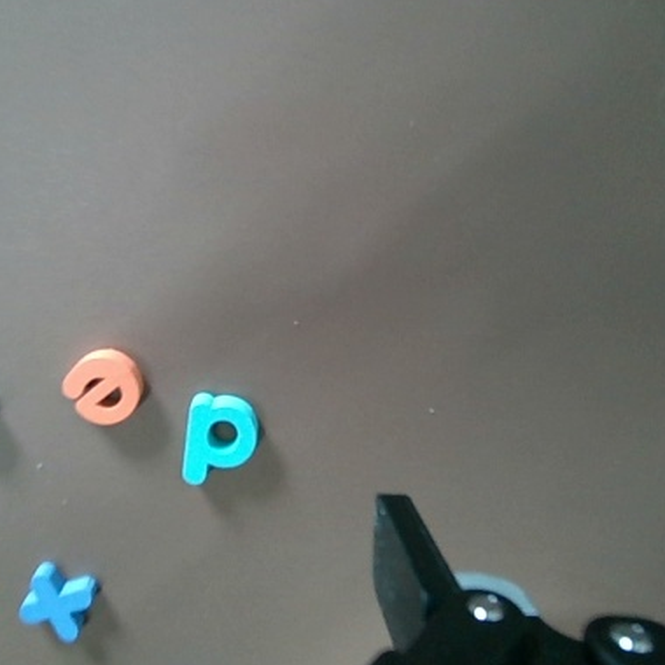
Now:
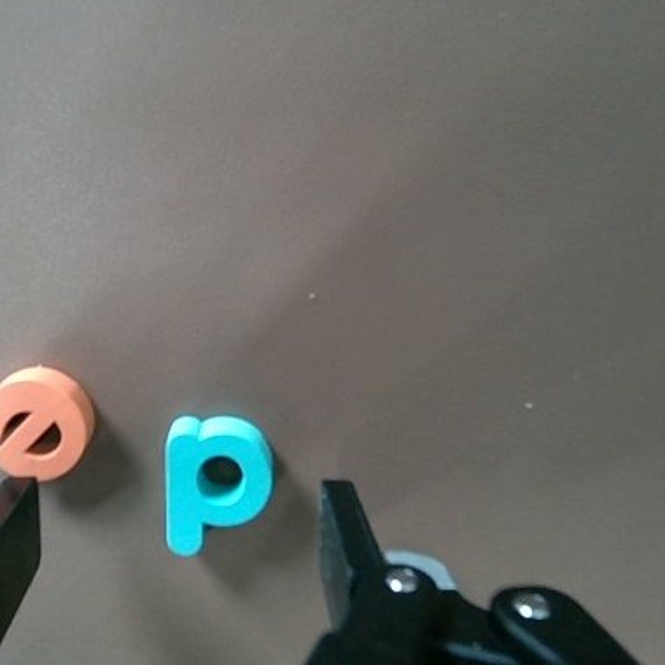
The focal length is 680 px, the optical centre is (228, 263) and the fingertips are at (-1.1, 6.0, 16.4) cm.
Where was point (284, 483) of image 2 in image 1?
[266, 443]
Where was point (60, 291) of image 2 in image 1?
[131, 301]
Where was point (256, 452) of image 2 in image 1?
[248, 420]
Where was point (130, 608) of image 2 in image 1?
[151, 517]
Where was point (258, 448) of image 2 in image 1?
[249, 418]
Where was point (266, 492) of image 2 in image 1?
[252, 448]
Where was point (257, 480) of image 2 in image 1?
[247, 439]
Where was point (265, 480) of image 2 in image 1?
[252, 439]
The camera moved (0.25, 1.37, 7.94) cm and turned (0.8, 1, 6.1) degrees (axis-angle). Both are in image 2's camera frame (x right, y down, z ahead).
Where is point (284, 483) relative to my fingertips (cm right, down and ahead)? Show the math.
Match in image 1: (266, 443)
Lens distortion: small
With the camera's turn undone = (266, 443) rotated by (-0.8, -1, -6.1) degrees = (274, 449)
Disparity in y = 449 - 483 = -34 px
Pixels from centre = 449 - 263 = 186 px
Depth = (focal length * move down - pixels from centre * move ahead) / disparity = (680 * 1.37 - 186 * 7.94) / (-34) = (931.6 - 1476.84) / (-34) = -545.24 / (-34) = 16.0 cm
Right of the camera = (x - centre x) * depth / focal length = (284 - 228) * 16.0 / 680 = 1.3 cm
Down from the camera = (y - centre y) * depth / focal length = (483 - 263) * 16.0 / 680 = 5.2 cm
Offset = (right, down, depth) - fingertips = (1.3, 5.2, 16.0) - (-1.1, 6.0, 16.4) = (2.4, -0.8, -0.4) cm
If I closed now, would that point be between the fingertips? maybe
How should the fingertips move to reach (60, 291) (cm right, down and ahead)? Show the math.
Match in image 1: (131, 301)
Lens distortion: small
With the camera's turn undone = (131, 301) rotated by (-0.8, -1, -6.1) degrees = (124, 321)
Disparity in x = 124 - 60 = 64 px
Pixels from centre = 124 - 228 = -104 px
Depth = (focal length * move right - pixels from centre * move ahead) / disparity = (680 * 0.25 - (-104) * 7.94) / 64 = (170 - (-825.76)) / 64 = 995.76 / 64 = 15.6 cm
Right of the camera = (x - centre x) * depth / focal length = (60 - 228) * 15.6 / 680 = -3.9 cm
Down from the camera = (y - centre y) * depth / focal length = (291 - 263) * 15.6 / 680 = 0.6 cm
Offset = (right, down, depth) - fingertips = (-3.9, 0.6, 15.6) - (-1.1, 6.0, 16.4) = (-2.8, -5.4, -0.8) cm
If I closed now, would that point be between the fingertips? no
